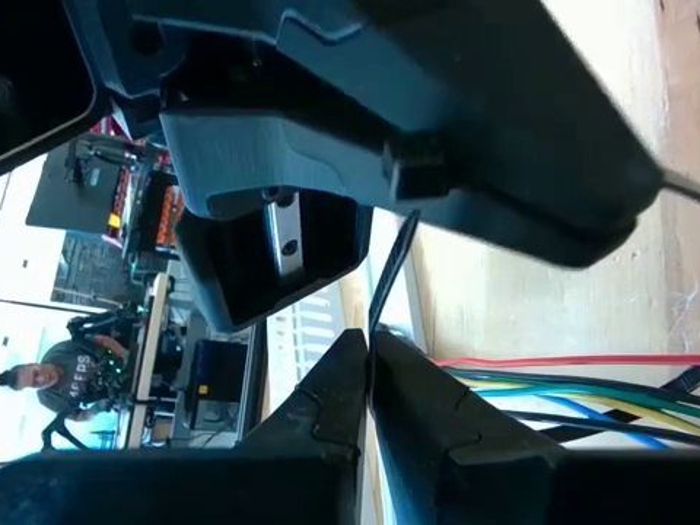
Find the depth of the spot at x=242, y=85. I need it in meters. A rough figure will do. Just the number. 0.10
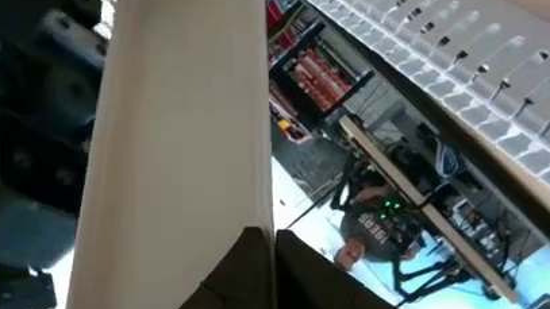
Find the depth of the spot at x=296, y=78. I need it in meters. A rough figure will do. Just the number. 3.23
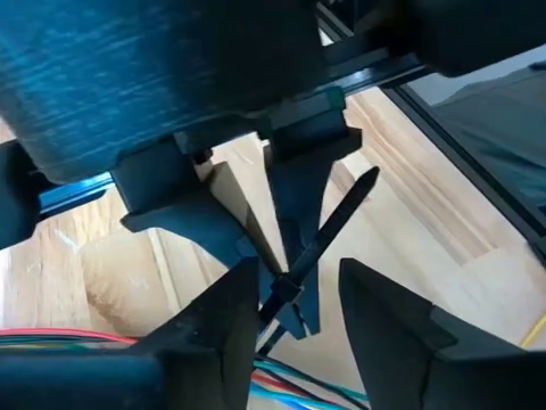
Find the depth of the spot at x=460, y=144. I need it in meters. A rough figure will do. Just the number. 0.25
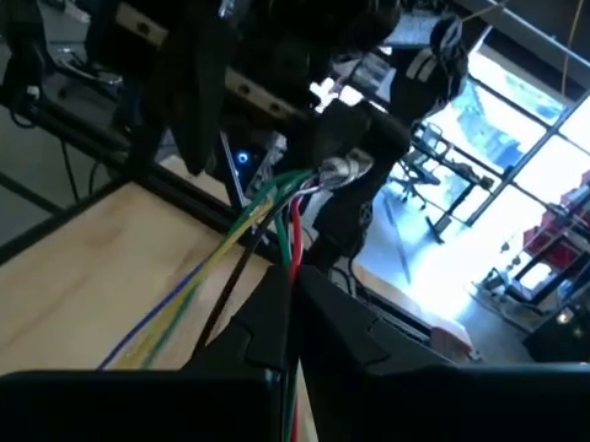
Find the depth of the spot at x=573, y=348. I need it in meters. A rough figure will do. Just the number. 2.72
